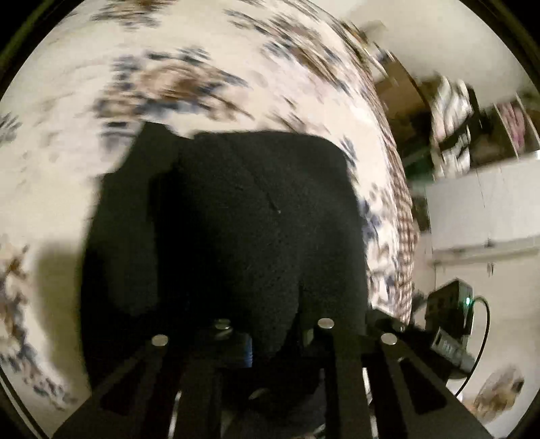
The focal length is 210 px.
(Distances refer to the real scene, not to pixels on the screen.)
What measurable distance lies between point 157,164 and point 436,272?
2.902 m

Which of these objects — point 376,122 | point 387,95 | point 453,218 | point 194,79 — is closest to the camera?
point 194,79

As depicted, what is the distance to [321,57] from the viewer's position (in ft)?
1.351

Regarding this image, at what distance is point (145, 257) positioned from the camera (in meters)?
0.145

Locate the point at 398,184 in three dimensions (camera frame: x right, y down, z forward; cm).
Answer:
(32.7, -12.0, 46.7)

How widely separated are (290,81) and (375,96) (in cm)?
45.7

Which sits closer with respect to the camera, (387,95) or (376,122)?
(376,122)

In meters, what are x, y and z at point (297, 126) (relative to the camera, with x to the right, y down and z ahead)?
(0.039, -0.164, 0.300)

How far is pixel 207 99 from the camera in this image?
0.221 meters

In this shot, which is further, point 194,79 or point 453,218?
point 453,218

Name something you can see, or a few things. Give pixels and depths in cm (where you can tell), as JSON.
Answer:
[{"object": "black garment", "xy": [253, 219]}, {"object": "floral bedspread", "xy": [169, 74], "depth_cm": 19.4}]

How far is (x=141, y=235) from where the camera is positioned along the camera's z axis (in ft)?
0.486

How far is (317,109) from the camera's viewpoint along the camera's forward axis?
34.0 centimetres

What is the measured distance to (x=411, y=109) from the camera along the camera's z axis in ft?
4.016

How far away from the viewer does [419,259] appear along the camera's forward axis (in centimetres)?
178.7

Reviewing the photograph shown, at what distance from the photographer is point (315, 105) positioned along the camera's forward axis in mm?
339

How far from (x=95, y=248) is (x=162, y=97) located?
0.186 meters

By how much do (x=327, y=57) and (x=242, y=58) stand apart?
337 millimetres
